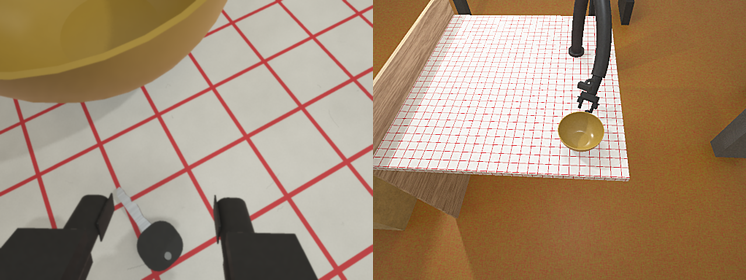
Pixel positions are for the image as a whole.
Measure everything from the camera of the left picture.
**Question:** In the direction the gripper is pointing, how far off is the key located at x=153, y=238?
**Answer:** 7 mm

